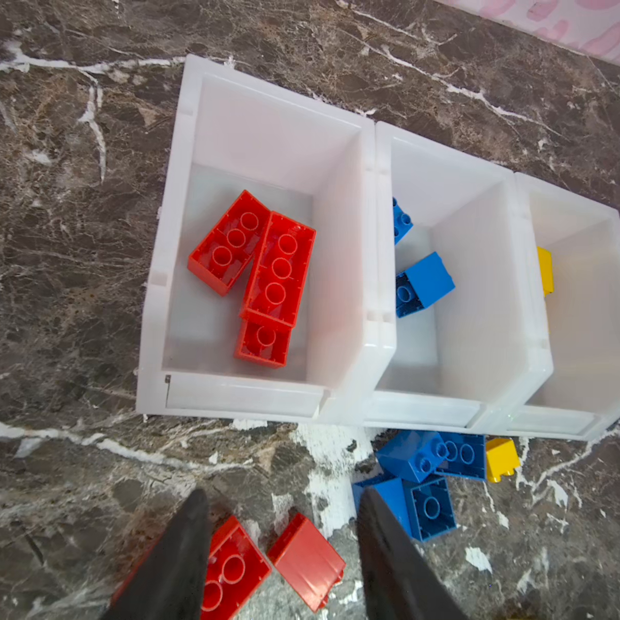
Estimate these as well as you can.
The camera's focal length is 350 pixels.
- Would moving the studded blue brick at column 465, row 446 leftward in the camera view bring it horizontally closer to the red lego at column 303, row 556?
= yes
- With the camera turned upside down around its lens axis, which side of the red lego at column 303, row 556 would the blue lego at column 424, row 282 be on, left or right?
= left
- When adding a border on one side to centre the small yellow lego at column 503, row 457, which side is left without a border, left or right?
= left
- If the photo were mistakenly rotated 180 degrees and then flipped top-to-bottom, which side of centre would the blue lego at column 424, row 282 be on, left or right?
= left
